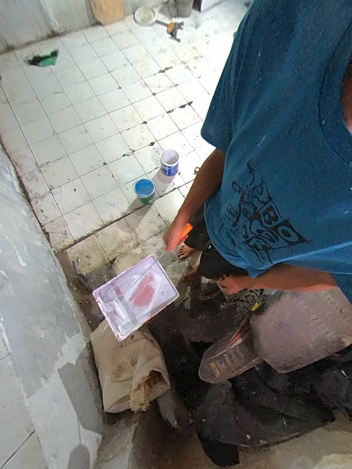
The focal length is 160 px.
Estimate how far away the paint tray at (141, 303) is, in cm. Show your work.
Endpoints: (104, 318), (168, 276)
Physical span ≈ 40.1 cm
Span in the image = √((168 − 104)² + (318 − 276)²) = 77 px
Distance from the camera = focal length × physical span ÷ span in the image = 160 × 40.1 ÷ 77 = 83.3 cm
